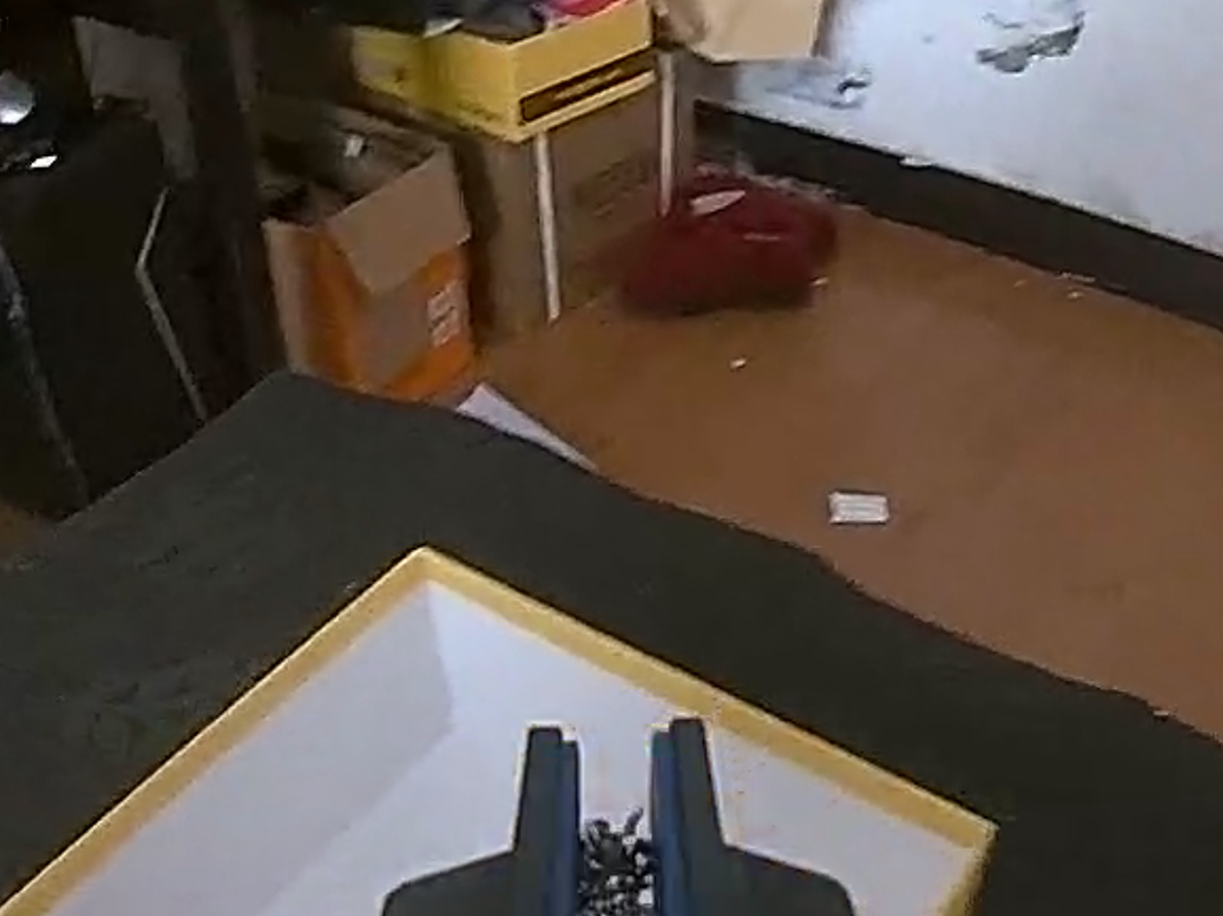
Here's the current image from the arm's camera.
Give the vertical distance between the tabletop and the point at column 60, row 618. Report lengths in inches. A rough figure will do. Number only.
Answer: 0
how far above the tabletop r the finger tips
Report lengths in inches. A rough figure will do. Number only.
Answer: 13
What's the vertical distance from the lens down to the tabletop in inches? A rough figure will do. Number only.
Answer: 18
